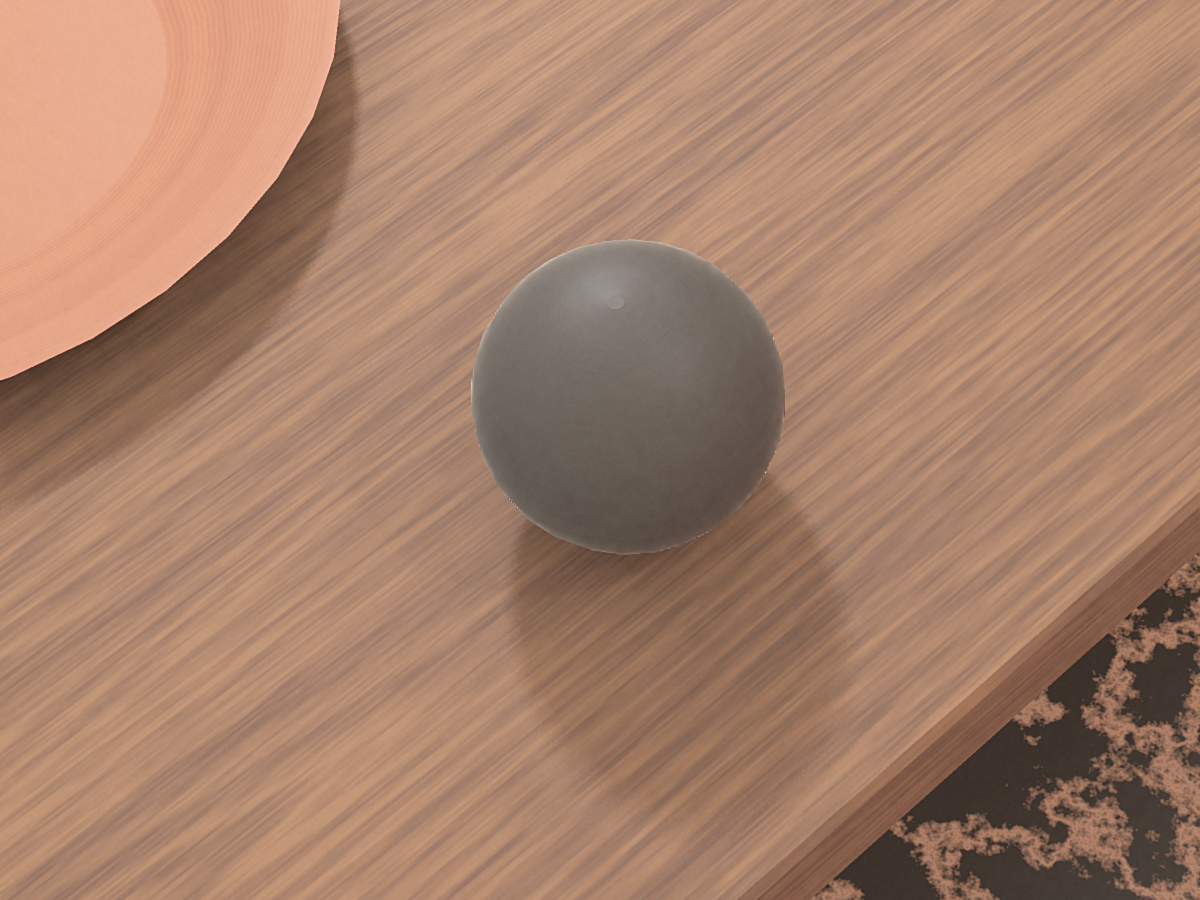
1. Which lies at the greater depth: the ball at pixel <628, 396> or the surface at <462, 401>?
The surface at <462, 401> is deeper.
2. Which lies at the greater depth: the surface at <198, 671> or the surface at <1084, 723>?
The surface at <1084, 723> is deeper.
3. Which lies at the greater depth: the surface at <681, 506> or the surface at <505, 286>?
The surface at <505, 286> is deeper.
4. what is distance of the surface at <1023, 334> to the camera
That's 19.5 inches.
